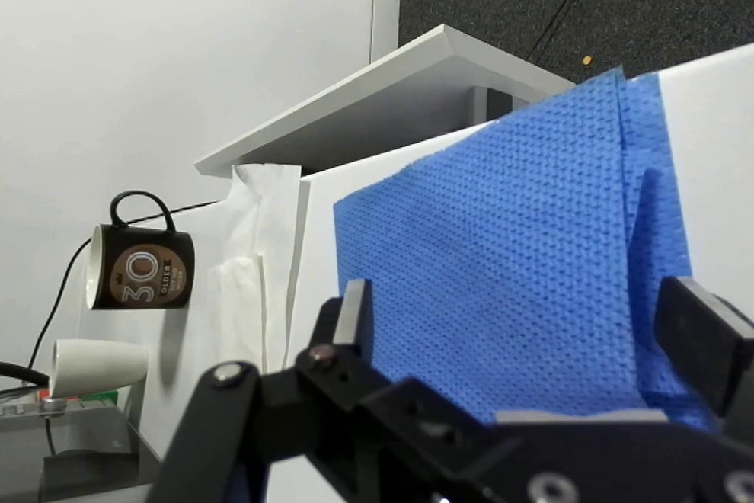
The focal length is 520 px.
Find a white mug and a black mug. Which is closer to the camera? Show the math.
White mug: at (97, 365), depth ≈ 64.0 cm
Black mug: at (141, 257), depth ≈ 53.0 cm
Depths: 53.0 < 64.0
Closer to the camera: black mug
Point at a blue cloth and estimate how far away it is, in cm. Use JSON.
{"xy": [513, 241], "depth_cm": 20.0}
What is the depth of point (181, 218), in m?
0.602
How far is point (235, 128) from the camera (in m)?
1.518
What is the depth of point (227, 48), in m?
1.510
